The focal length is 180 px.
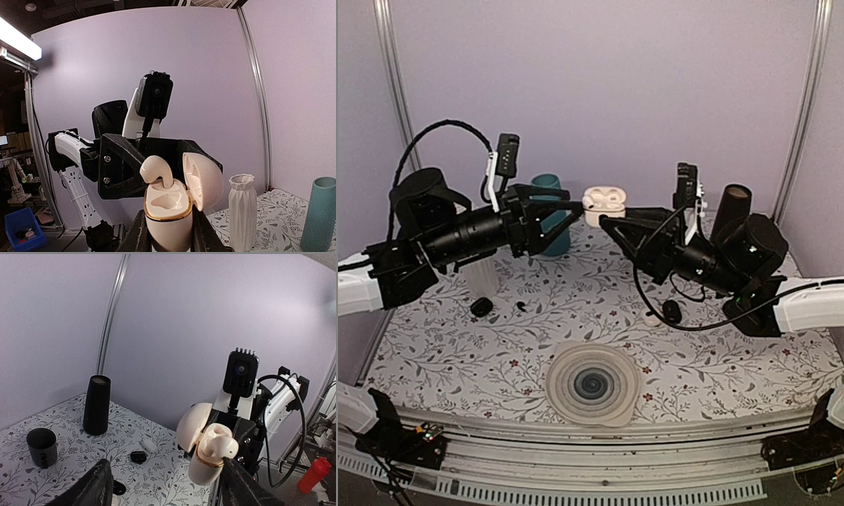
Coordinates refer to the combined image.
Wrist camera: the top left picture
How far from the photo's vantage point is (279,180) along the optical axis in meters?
0.722

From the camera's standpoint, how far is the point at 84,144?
0.366 meters

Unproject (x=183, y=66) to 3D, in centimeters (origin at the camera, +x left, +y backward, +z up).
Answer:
(-6.2, -71.9, 24.7)

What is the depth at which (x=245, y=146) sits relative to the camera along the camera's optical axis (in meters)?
0.778

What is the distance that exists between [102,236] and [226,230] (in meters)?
0.419

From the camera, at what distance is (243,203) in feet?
1.322

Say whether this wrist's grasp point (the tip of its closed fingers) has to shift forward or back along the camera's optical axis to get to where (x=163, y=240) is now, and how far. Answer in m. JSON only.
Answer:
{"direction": "back", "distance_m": 0.029}

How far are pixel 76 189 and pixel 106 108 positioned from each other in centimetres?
33.7

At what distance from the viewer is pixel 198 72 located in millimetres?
730

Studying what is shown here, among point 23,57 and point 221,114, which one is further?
point 221,114

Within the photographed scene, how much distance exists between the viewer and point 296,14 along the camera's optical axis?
0.461 meters

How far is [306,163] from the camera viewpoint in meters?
0.556

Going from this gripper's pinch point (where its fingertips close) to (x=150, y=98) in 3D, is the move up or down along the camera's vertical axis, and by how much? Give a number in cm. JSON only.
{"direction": "up", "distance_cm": 8.2}

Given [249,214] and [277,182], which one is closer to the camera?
[249,214]

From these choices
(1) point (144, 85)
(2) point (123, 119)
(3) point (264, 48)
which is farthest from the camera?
(3) point (264, 48)

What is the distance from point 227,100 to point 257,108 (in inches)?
6.62

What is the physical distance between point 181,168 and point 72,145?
0.936 feet

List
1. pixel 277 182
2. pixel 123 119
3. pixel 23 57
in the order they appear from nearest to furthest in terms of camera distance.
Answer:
pixel 123 119 → pixel 23 57 → pixel 277 182

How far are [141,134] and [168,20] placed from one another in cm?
67.9

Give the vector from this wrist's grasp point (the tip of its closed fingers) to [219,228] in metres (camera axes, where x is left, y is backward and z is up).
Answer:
(-0.184, -0.472, -0.327)

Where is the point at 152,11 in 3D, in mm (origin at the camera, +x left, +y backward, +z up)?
(72, -689, 507)

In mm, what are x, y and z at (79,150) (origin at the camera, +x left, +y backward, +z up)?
(179, -328, -52)

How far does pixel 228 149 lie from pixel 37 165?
83.6 cm

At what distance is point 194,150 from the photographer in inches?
7.27

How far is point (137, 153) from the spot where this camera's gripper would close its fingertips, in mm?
58

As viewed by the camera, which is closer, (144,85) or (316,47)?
(144,85)

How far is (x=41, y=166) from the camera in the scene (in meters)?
0.610
